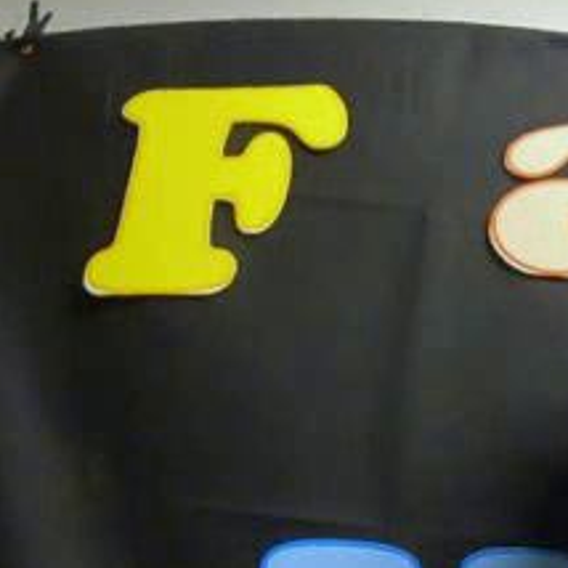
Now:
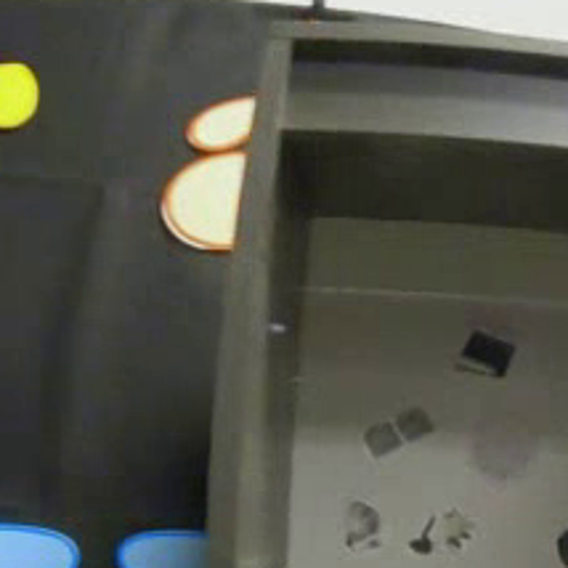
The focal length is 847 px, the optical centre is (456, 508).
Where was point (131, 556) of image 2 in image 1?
out of view
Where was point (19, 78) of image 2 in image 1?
[327, 100]
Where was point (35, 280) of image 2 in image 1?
[365, 300]
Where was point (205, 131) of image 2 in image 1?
[522, 158]
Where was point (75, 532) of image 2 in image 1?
[418, 548]
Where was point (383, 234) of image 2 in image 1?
out of view
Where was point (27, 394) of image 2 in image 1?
[367, 413]
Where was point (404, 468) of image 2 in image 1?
out of view
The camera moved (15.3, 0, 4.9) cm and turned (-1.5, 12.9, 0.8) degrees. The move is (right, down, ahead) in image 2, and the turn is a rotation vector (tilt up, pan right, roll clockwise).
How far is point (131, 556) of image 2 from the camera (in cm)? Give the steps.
Same point in image 1: out of view, so can't triangulate
Estimated depth ≈ 82.2 cm
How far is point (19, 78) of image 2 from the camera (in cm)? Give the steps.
Same point in image 1: (327, 100)
Lens distortion: too large to triangulate
Estimated depth ≈ 80.3 cm
